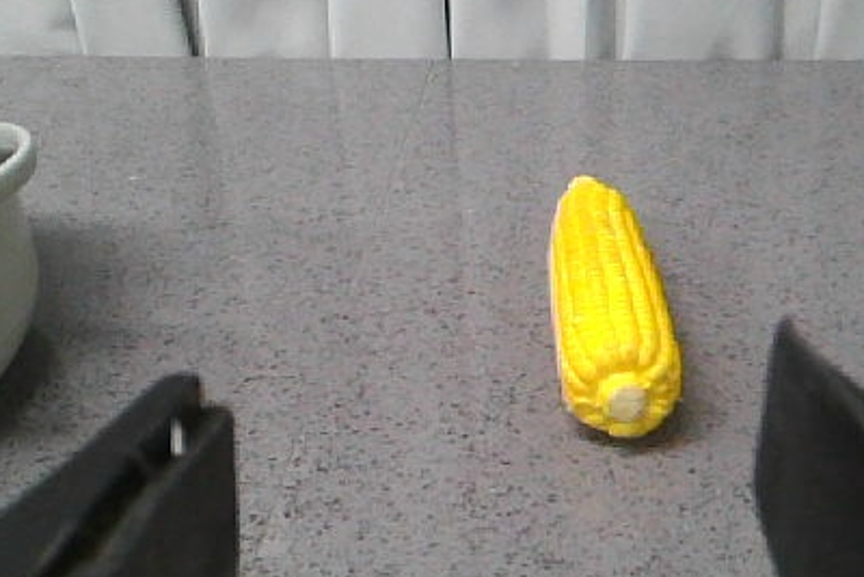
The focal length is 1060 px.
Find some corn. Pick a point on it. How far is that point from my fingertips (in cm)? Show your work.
Where the fingertips would meet: pixel (496, 441), depth ~ 11.7 cm
Corn: pixel (612, 325), depth ~ 41.0 cm
Ahead = object depth - fingertip depth = 41.0 - 11.7 = 29.3 cm
Right of the fingertips ~ 5.2 cm
Down from the fingertips ~ 3.6 cm
Total distance = sqrt(ahead**2 + right**2 + down**2) = sqrt(29.3**2 + 5.2**2 + 3.6**2) = 30.0 cm
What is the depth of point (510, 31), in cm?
79.2
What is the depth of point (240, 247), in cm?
56.4
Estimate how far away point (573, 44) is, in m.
0.790
